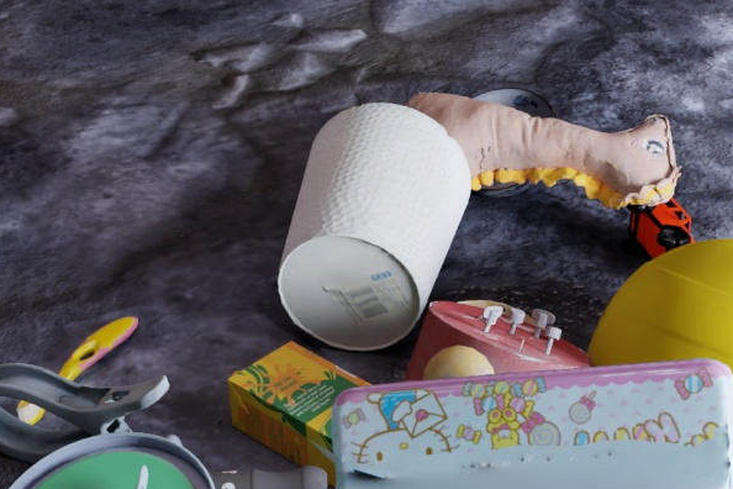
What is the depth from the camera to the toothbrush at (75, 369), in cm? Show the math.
Edges: (19, 419), (131, 316)
True size across the view ≈ 10.7 cm
Size in pixels = √((131 - 19)² + (419 - 316)²) = 152 px
Focal length ≈ 1130 px
Depth = focal length × true size / size in pixels = 1130 × 10.7 / 152 = 79.5 cm
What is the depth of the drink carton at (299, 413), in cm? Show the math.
Edges: (289, 342), (332, 485)
True size across the view ≈ 9.9 cm
Size in pixels = √((332 - 289)² + (485 - 342)²) = 149 px
Depth = focal length × true size / size in pixels = 1130 × 9.9 / 149 = 75.1 cm
